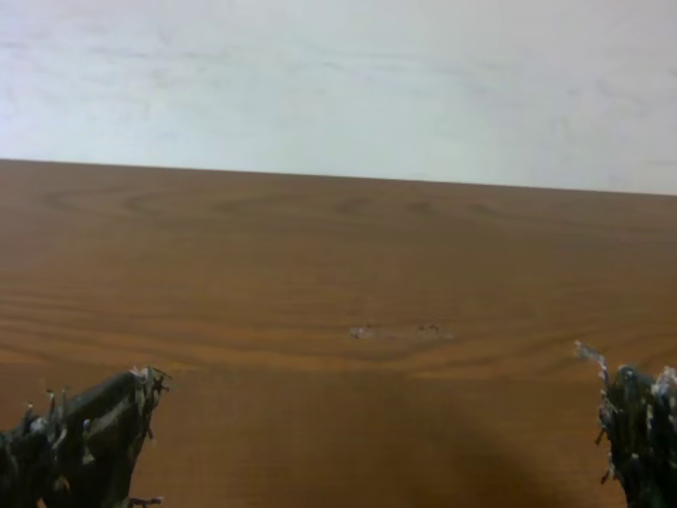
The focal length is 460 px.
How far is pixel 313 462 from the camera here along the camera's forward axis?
26.4cm

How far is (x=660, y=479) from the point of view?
76mm

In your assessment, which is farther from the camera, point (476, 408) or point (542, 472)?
point (476, 408)

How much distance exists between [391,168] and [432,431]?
39.1 cm

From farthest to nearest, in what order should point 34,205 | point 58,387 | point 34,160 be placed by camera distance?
point 34,160
point 34,205
point 58,387

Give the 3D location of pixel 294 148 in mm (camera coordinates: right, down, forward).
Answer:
(-56, -135, 594)

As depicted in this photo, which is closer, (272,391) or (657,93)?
(272,391)

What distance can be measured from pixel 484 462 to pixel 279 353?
156 mm

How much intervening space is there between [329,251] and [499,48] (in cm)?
31.8

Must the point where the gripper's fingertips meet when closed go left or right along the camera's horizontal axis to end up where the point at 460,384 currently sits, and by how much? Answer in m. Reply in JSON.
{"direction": "right", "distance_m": 0.079}

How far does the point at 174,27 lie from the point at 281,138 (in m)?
0.170

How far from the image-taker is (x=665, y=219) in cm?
54.6

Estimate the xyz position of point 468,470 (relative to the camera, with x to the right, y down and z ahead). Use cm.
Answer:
(7.6, 12.5, 26.0)

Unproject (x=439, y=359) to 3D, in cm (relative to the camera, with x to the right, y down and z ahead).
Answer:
(7.5, 7.8, 33.5)

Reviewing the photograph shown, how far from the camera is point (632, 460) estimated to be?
8.2cm

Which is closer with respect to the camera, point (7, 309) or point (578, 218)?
point (7, 309)

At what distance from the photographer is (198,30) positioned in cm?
52.6

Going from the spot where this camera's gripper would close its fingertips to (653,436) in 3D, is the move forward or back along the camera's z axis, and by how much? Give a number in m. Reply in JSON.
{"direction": "back", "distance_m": 0.019}

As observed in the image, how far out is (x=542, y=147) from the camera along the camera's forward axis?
1.905 ft

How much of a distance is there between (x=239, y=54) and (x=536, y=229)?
1.308 ft

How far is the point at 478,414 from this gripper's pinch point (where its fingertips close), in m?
0.227

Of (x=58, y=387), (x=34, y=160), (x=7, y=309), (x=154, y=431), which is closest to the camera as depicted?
(x=154, y=431)

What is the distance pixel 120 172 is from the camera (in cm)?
59.5

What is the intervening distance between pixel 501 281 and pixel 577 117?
0.285 m

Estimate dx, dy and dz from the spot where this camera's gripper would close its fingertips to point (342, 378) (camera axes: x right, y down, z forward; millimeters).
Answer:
(-3, 52, 222)

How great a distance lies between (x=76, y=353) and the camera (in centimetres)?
33.2

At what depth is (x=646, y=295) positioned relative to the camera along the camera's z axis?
0.411 metres
